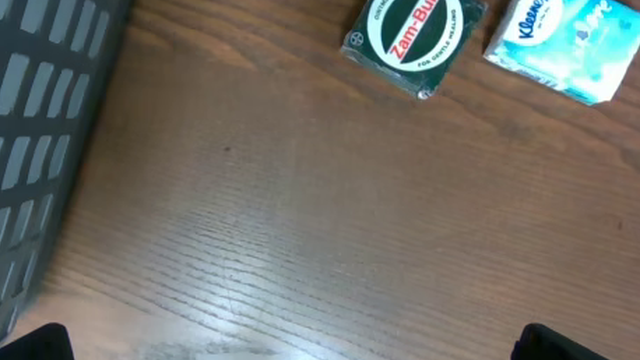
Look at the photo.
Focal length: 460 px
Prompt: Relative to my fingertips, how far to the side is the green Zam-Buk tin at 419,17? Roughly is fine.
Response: right by 8 centimeters

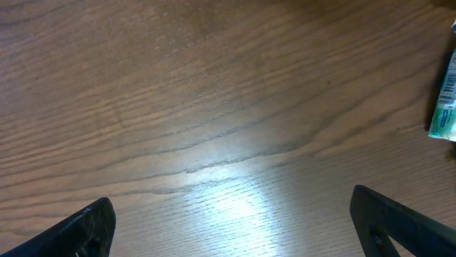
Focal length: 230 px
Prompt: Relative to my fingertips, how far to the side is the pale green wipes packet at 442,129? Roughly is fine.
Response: right by 19 centimeters

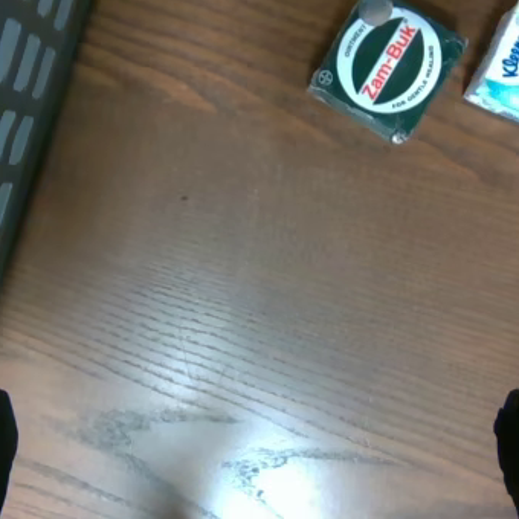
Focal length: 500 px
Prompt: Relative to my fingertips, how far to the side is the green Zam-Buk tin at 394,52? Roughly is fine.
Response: right by 8 centimeters

